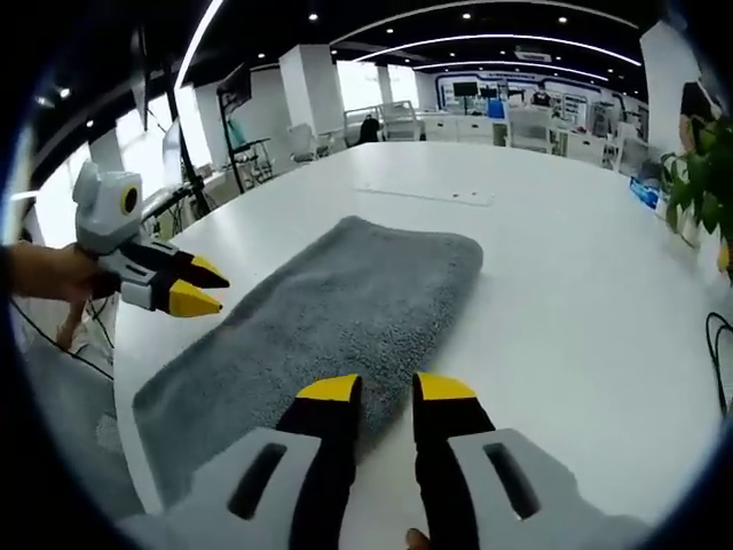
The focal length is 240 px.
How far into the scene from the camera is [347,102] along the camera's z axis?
4.481 m

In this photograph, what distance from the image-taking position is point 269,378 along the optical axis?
146 millimetres

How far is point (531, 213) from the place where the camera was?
307mm

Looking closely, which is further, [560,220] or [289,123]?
[289,123]

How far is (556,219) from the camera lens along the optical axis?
0.938 ft

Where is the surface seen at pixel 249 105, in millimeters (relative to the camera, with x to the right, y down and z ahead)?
(-2604, -3247, 3540)

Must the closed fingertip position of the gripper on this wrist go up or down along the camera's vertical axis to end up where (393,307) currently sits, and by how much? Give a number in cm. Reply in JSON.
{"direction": "up", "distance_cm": 2.5}

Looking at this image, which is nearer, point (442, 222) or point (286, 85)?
point (442, 222)

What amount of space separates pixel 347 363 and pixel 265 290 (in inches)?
4.90

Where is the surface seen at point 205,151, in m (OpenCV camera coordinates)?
(-3.307, -2.211, 3.350)

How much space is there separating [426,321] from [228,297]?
239 mm

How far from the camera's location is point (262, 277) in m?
0.280

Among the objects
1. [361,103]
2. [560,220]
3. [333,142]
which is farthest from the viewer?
[361,103]

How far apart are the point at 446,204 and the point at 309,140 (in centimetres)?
332.1

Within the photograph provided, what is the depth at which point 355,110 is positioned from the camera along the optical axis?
2.635 metres

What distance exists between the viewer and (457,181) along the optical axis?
446 mm

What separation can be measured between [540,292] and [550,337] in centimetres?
5.2

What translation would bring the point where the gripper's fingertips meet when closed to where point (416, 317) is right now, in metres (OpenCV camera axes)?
(0.015, -0.020, 0.041)

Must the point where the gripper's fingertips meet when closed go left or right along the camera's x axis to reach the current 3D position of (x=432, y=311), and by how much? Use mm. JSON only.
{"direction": "right", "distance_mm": 28}

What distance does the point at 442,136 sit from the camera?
239.9 cm

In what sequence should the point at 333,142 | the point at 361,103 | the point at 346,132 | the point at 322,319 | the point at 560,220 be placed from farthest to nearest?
1. the point at 361,103
2. the point at 333,142
3. the point at 346,132
4. the point at 560,220
5. the point at 322,319

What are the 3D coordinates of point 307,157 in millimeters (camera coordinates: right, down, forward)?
(-990, -1530, 3023)

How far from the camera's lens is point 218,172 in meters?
2.122

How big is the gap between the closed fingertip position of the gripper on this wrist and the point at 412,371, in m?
0.020

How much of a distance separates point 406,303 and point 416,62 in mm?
7738

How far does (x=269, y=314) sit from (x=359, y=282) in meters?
0.086

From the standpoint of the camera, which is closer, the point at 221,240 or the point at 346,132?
the point at 221,240
